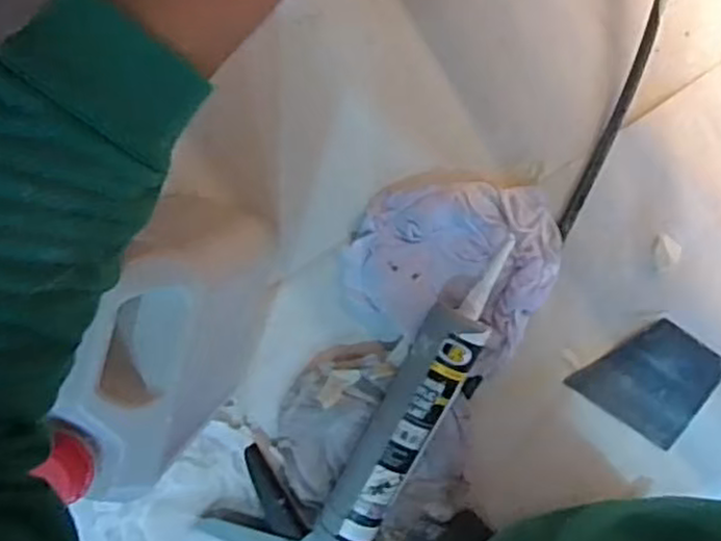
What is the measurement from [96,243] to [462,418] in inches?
17.17

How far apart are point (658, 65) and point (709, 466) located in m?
0.35

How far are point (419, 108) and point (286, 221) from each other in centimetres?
14.6

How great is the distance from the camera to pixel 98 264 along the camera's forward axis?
0.931 ft

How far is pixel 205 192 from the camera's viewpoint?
641 mm

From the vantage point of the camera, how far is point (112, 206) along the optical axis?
278mm

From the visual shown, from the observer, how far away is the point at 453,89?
24.61 inches

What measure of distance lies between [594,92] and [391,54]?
0.17 metres

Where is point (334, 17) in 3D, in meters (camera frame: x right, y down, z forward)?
(-0.019, -0.204, 0.617)

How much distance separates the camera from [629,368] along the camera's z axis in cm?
63.8

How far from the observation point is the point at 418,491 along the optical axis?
65.2 centimetres

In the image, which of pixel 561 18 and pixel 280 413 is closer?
pixel 561 18

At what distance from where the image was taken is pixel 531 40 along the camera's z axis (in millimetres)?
611

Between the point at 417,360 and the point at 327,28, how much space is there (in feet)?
0.92

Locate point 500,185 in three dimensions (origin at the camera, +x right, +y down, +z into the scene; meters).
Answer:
(0.119, -0.071, 0.626)

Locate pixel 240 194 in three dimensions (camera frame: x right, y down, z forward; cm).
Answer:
(-9.7, -6.3, 64.1)

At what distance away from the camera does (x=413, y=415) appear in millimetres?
608

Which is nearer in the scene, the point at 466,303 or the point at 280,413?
the point at 466,303

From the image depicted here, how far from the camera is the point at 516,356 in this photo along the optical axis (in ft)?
2.10

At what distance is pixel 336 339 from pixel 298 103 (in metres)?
0.20
